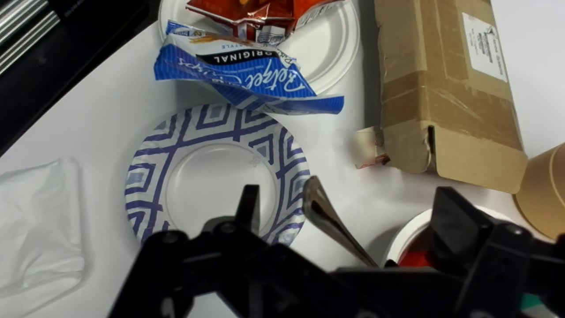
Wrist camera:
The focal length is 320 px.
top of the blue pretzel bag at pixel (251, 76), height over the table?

120 mm

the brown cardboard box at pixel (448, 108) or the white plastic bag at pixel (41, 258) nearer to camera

the white plastic bag

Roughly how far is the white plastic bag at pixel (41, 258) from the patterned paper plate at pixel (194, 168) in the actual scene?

130 mm

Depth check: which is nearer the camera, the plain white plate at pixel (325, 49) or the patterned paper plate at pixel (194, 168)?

the patterned paper plate

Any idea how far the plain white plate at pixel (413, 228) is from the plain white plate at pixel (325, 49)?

227 mm

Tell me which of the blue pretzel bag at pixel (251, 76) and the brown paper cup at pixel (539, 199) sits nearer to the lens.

the blue pretzel bag

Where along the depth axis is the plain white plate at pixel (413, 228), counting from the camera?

254 mm

